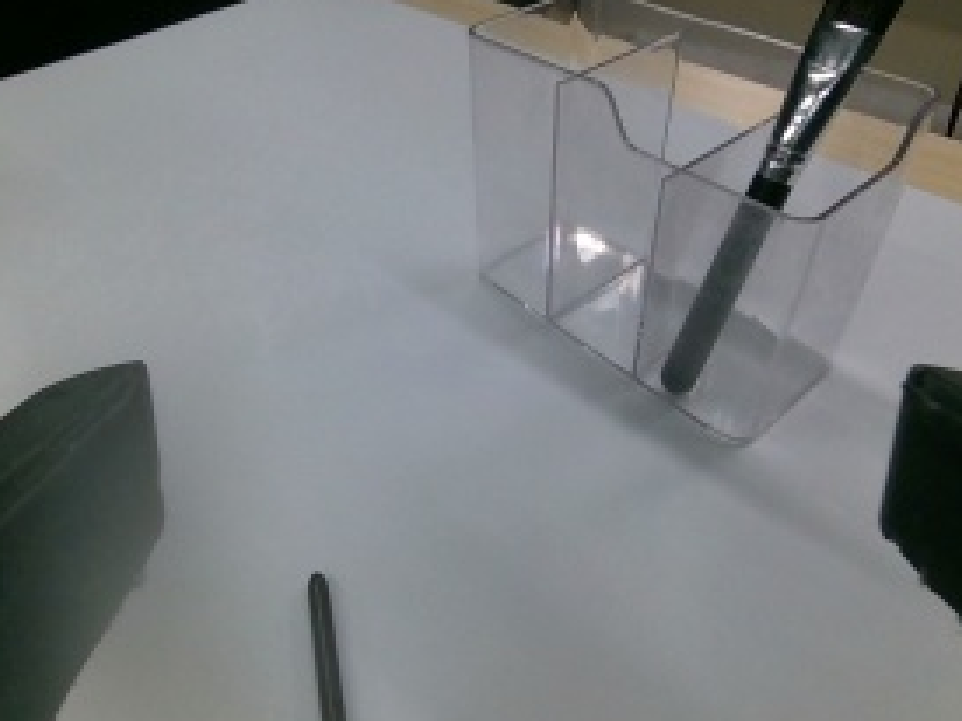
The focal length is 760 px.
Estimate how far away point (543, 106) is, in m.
0.232
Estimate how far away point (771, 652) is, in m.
0.191
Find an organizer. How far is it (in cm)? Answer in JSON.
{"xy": [617, 204], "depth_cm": 22.7}
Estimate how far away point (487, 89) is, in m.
0.249
